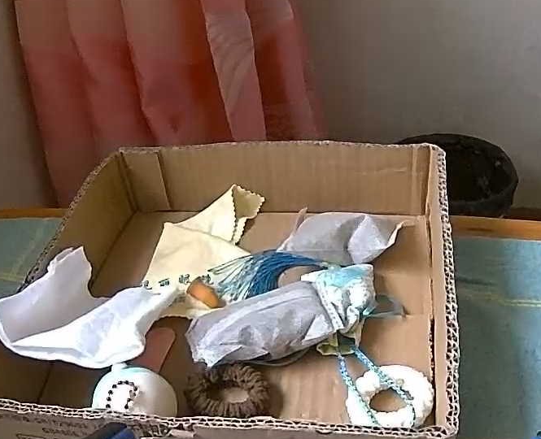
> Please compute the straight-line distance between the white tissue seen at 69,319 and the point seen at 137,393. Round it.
4 inches.
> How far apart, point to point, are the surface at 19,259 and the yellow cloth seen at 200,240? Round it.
7 inches.
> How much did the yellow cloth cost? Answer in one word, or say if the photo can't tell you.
Unknown
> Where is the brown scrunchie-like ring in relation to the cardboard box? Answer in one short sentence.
The brown ring is in the cardboard box.
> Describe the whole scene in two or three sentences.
An open cardboard box holding an assortment of small soft items, including pale cloths, a blue tassel and ring-shaped pieces, sits on a surface with a blue-green covering. Behind it are a reddish curtain, a plain wall and a dark round container.
